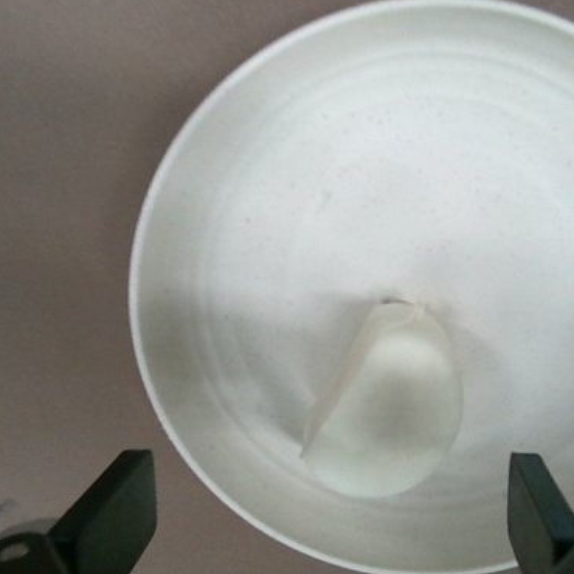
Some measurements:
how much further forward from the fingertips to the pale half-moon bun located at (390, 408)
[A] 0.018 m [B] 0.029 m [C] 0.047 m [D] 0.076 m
[C]
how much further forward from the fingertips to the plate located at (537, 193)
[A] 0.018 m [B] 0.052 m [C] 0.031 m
[B]
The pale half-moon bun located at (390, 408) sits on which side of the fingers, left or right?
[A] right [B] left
[A]
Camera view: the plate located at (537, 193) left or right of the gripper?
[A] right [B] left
[A]
